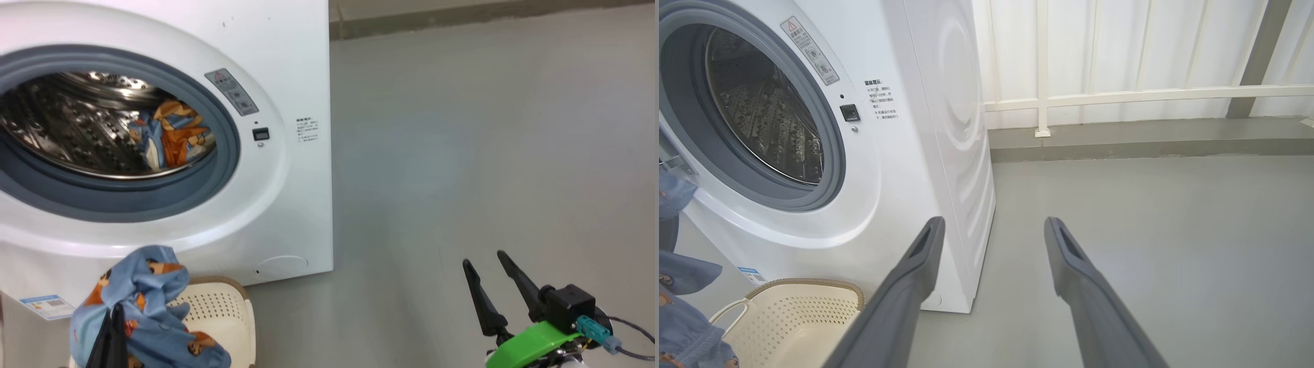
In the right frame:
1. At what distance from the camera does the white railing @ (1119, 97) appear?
Looks like 0.985 meters.
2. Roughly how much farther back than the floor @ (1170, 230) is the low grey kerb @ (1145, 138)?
Roughly 0.317 meters.
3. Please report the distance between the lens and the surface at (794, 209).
Looks like 0.456 meters.
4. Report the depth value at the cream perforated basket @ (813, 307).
The depth is 0.544 meters.
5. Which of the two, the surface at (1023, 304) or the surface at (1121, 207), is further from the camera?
The surface at (1121, 207) is deeper.
